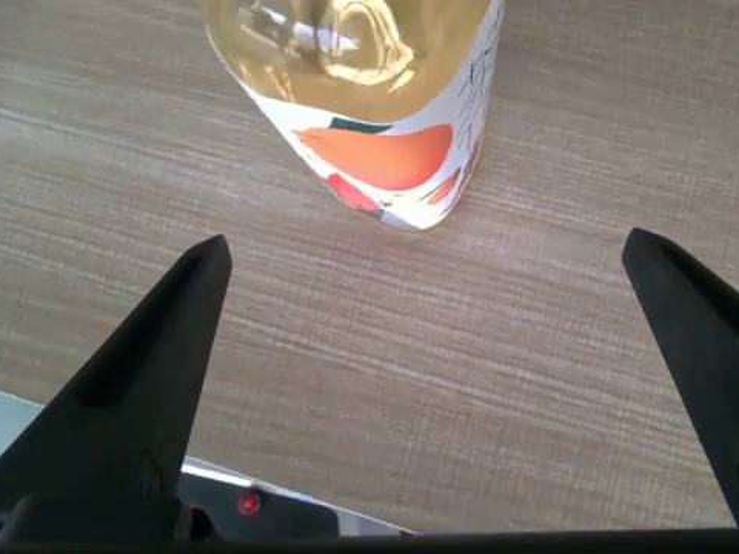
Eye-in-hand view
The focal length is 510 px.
(1) How far into the scene is the point at (533, 334), counting from the camera (cm)? No need to be exact.
Solution: 19 cm
(2) Estimate how far from the lens the point at (46, 331) is. Give it in cm. No need to be exact.
Solution: 21 cm
(3) i need the depth for the point at (527, 182)
Give it in cm. No need to be exact.
Solution: 20 cm
(4) Q: distance between the point at (553, 36) and the point at (267, 180) (cm)? No need to be exact.
Solution: 14 cm
(5) Need depth of the point at (445, 363) from the camera. Give it in cm. No need to be exact.
Solution: 19 cm
(6) Compute the depth of the point at (267, 180) in camera coordinates. Give it in cm. No need to be exact.
Solution: 21 cm
(7) What distance separates the point at (661, 423) from the camera (cm)? No need to be exact.
Solution: 18 cm
(8) Find the depth of the point at (553, 36). Give it in cm. No need to be exact.
Solution: 21 cm
